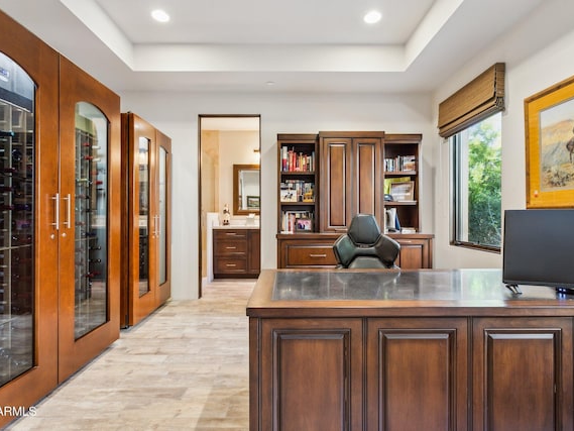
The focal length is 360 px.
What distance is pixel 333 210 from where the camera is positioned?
4403mm

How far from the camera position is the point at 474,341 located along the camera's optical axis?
57.9 inches

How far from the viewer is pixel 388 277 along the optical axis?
2149 millimetres

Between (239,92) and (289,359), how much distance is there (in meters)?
4.03

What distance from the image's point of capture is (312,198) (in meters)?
4.66

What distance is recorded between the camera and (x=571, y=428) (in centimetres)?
146

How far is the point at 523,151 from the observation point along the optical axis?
2.95 meters

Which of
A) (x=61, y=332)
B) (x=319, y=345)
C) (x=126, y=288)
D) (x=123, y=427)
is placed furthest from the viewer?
(x=126, y=288)

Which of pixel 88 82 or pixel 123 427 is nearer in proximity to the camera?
pixel 123 427

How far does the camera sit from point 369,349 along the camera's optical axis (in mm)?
1468

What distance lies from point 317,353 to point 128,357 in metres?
2.07

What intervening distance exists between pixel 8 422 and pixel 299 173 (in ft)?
11.5

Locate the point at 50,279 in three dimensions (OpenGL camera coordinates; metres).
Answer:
(-1.47, -0.39, -2.22)

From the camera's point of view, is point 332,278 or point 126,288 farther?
point 126,288

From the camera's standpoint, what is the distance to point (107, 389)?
2360 mm

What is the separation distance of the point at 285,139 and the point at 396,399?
3543 millimetres

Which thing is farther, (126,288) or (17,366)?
(126,288)

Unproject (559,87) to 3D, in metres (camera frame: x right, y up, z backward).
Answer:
(1.92, 0.90, -2.52)

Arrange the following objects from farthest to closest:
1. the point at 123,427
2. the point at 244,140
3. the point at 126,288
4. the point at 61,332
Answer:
the point at 244,140, the point at 126,288, the point at 61,332, the point at 123,427

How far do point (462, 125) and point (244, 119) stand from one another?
3.45 m

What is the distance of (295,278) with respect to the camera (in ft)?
6.94

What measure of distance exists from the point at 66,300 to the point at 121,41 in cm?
276

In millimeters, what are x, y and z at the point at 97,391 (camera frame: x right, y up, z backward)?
(-1236, -1144, -2330)
